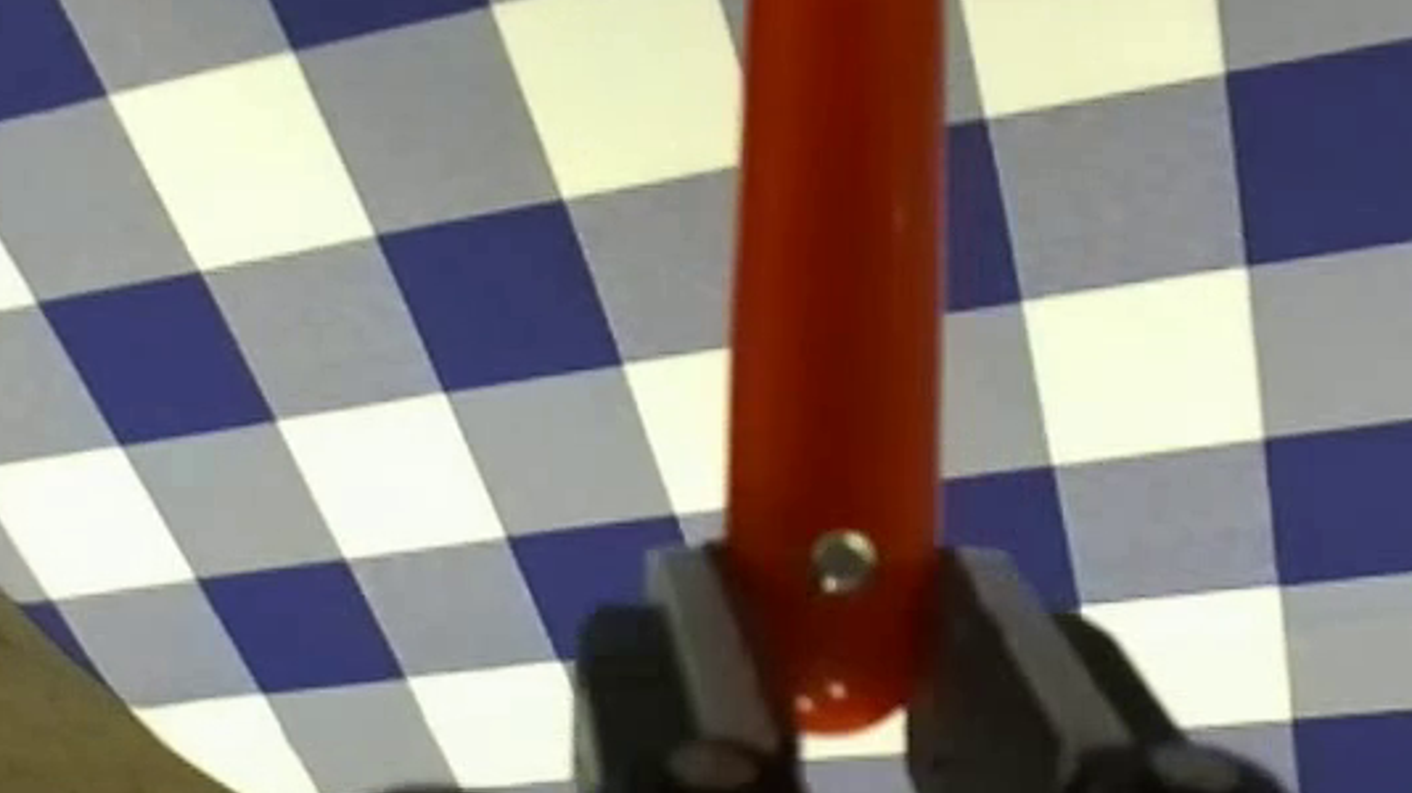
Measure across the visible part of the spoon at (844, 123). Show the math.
Real size ≈ 1.5 cm
Edge pixels: (744, 121), (944, 125)
Size in the image = √((944 − 744)² + (125 − 121)²) = 200 px
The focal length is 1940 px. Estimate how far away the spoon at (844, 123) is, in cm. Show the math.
Distance = focal length × real size ÷ size in the image = 1940 × 1.5 ÷ 200 = 14.6 cm
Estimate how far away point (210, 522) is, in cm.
46.8
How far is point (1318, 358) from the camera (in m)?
0.375
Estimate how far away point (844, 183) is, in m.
0.146
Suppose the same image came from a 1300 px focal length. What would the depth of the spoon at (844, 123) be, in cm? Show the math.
Distance = focal length × real size ÷ size in the image = 1300 × 1.5 ÷ 200 = 9.8 cm
